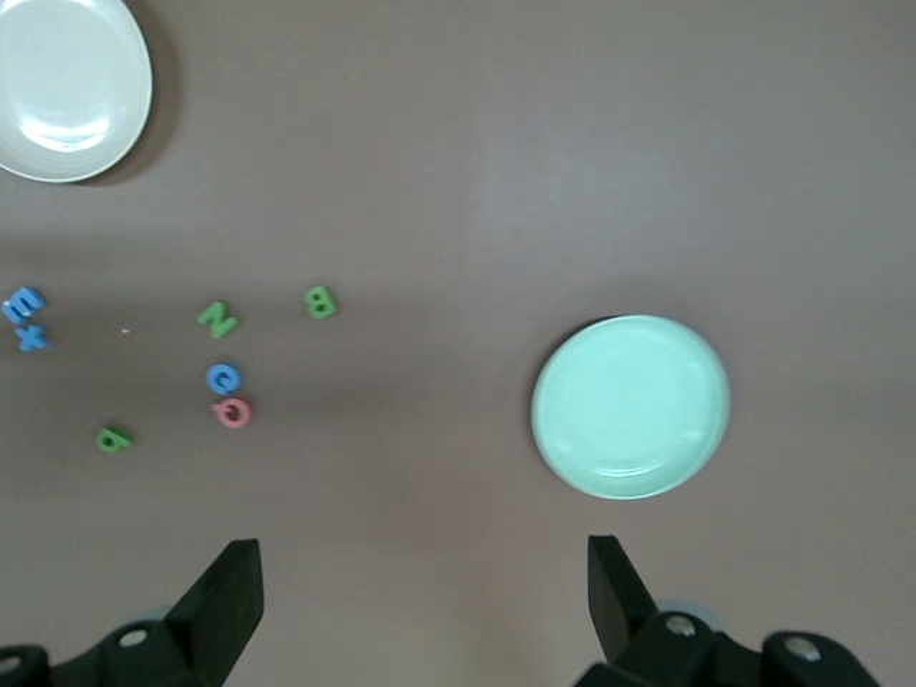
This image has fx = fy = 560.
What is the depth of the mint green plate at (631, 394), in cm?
58.3
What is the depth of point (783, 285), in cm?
57.1
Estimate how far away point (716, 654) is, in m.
0.098
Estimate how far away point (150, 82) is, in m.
0.516
